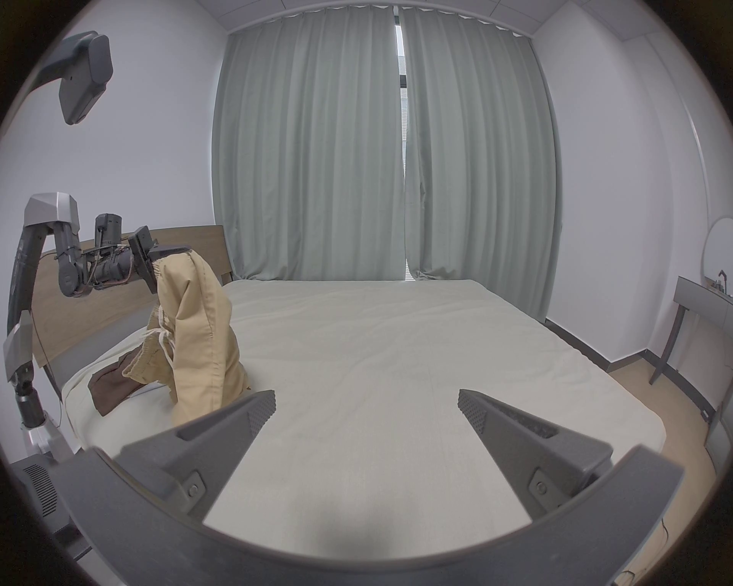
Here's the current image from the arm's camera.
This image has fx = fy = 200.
In camera coordinates, pixel column 213, row 170 has a depth of 46.4 in.
In the real scene, pixel column 213, row 170 and pixel column 498, row 161 are separated by 86.9 in, point to point.
Pixel column 466, row 145 has a depth from the camera of 43.3 in.
The depth of pixel column 463, row 251 minus the depth of pixel column 284, row 300 comes out to 12.8 in.
Measured from the camera, the closer of pixel column 494, row 202 and pixel column 440, row 121 is pixel column 440, row 121.
The estimated depth of pixel column 498, row 161 from the camera is 44.1 in.
